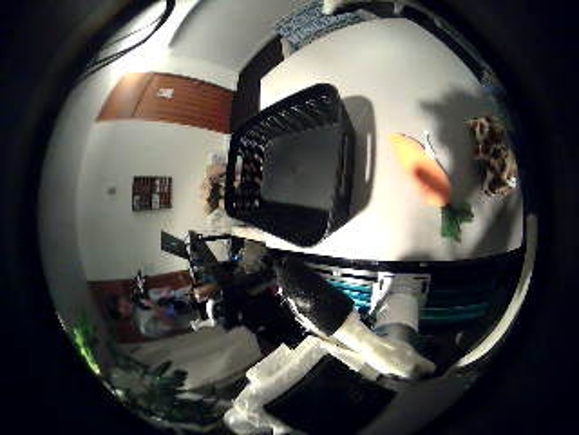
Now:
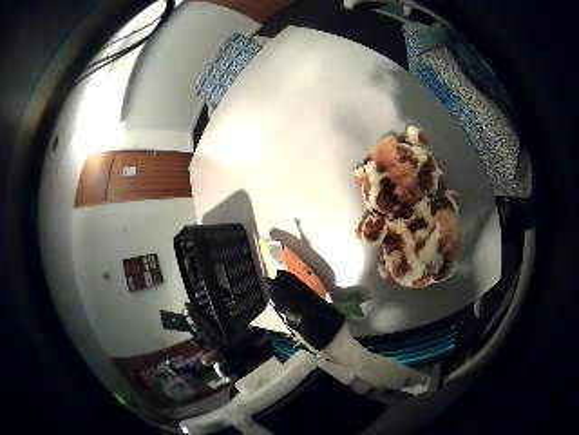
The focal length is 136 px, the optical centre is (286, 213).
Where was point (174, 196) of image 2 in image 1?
[205, 125]
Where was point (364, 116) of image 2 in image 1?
out of view
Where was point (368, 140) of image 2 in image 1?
out of view
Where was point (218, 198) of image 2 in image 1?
hidden
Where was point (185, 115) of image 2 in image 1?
[237, 52]
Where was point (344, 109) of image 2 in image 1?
out of view
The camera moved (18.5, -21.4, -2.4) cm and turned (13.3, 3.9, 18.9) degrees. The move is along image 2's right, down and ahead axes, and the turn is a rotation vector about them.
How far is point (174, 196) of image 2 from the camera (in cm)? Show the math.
Match in image 1: (205, 125)
Lens distortion: too large to triangulate
Depth by eye ~ 232.6 cm
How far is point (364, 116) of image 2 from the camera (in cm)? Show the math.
Match in image 1: out of view, so can't triangulate
Depth by eye ~ 15.1 cm
